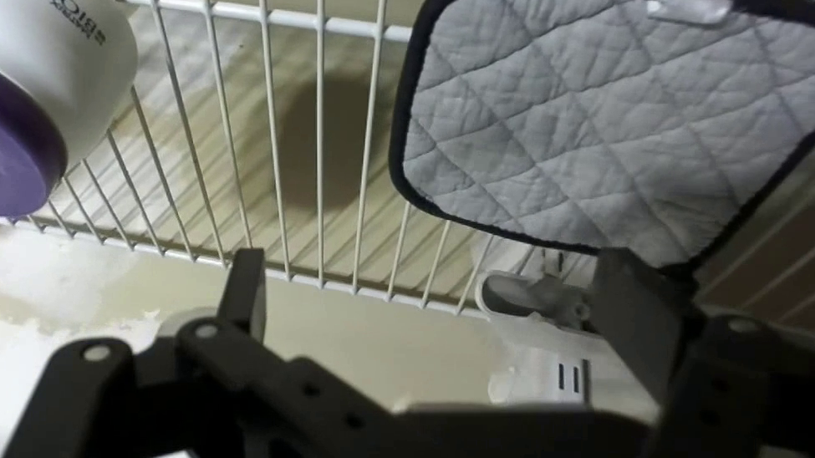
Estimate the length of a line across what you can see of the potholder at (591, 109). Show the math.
True span ≈ 16.5 cm
Edges: (401, 77), (813, 147)
Span in the image = √((813 − 401)² + (147 − 77)²) = 418 px
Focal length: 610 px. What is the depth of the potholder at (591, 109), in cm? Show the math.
Distance = focal length × true span / span in the image = 610 × 16.5 / 418 = 24.1 cm
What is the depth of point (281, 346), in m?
0.456
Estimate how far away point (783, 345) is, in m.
0.113
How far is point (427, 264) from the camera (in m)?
0.408
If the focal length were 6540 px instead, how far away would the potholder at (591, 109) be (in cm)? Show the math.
Distance = focal length × true span / span in the image = 6540 × 16.5 / 418 = 258.2 cm
